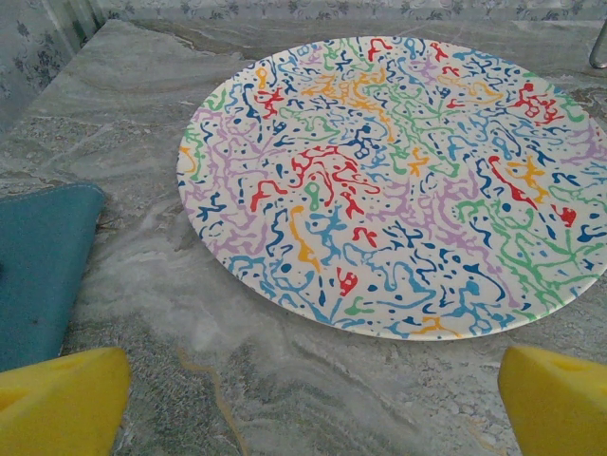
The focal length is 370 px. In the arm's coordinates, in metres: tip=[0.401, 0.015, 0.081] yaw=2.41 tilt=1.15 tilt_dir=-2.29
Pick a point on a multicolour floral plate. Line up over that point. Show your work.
Multicolour floral plate: at (396, 187)
Spot straight below the gripper: (316, 428)
Offset right in the image ~ 0.046 m
Offset up in the image ~ 0.121 m
Image right, in the arm's axes = (cos(yaw), sin(yaw)) = (cos(2.41), sin(2.41)) = (-0.744, 0.668)
Image up, in the arm's axes = (-sin(yaw), cos(yaw)) = (-0.668, -0.744)
Move = offset right * image right + offset up * image up = 0.046 * (-0.744, 0.668) + 0.121 * (-0.668, -0.744) = (-0.115, -0.059) m
Target = tip + move = (0.401, 0.015) + (-0.115, -0.059) = (0.286, -0.044) m
Distance to move = sqrt((-0.115)**2 + (-0.059)**2) = 0.129 m
Already lined up (within 0.02 m)? 0.129 >= 0.02, so no
